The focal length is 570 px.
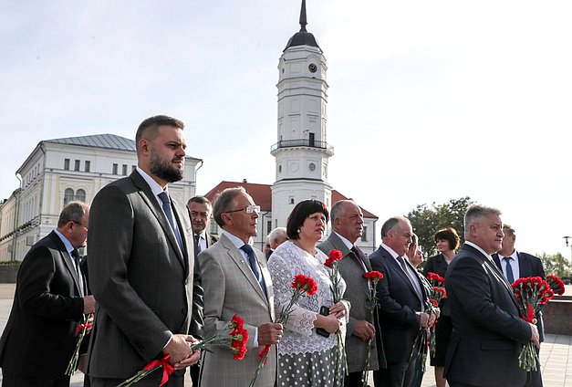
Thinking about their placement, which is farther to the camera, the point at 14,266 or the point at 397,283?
the point at 14,266

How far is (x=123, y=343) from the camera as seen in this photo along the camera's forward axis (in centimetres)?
322

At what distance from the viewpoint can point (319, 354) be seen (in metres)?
4.95

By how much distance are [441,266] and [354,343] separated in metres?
3.45

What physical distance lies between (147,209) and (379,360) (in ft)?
11.1

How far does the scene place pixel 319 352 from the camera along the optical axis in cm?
495

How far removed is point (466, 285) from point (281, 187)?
71.3m

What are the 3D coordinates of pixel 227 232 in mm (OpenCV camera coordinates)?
(-489, 325, 4797)

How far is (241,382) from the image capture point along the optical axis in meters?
4.31

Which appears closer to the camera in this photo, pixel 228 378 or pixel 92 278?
pixel 92 278

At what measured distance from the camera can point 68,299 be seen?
447cm

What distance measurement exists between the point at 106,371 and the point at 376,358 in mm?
3240

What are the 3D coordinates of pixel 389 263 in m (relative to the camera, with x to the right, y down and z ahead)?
(1.15, 0.78, 6.37)

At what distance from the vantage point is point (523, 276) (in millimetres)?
7664

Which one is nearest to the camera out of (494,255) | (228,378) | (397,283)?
(228,378)

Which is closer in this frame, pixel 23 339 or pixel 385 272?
pixel 23 339

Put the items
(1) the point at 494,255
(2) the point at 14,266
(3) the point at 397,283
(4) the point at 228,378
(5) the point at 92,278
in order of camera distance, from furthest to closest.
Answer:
(2) the point at 14,266 > (1) the point at 494,255 > (3) the point at 397,283 > (4) the point at 228,378 > (5) the point at 92,278

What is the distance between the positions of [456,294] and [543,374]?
222 inches

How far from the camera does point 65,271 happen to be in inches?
185

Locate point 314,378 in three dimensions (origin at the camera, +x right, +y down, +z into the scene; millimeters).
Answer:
(241, 1572, 4871)

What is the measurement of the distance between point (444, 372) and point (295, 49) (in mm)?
76830

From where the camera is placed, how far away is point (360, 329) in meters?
5.55

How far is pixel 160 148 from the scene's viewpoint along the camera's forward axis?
3.61m
